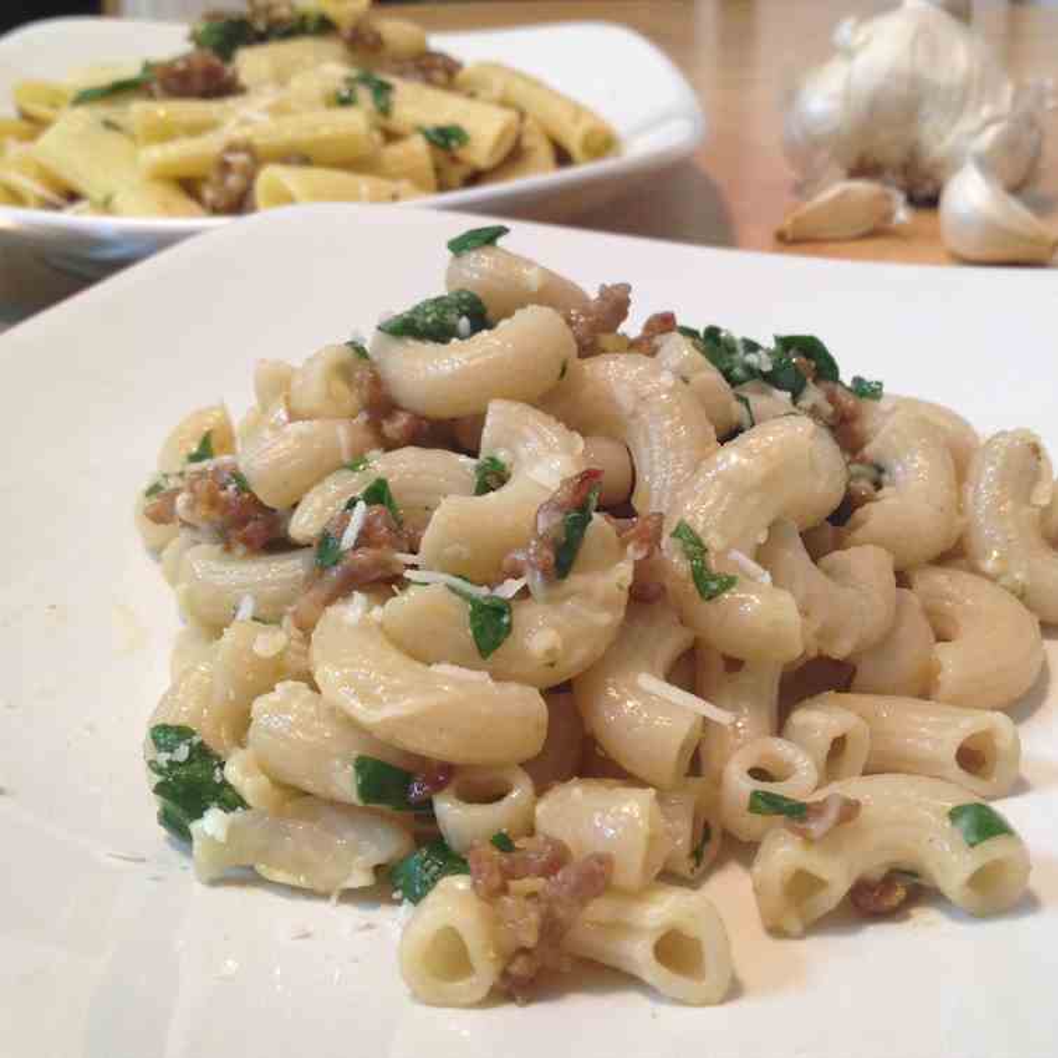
The curved pasta tube @ 883,848 width? No need to be exact.

0.01 meters, roughly.

Is the green herb piece @ 188,778 more than 0.03 meters in width? Return a boolean.

False

The garlic clove @ 844,213 — real length? No need to be exact.

About 0.03 meters, I think.

What's the distance to the garlic clove @ 844,213 from the camera position? No need to be exact.

I'd estimate 0.52 meters.

What's your best estimate of how long the curved pasta tube @ 883,848 is? No need to be exact.

Roughly 0.03 meters at its longest.

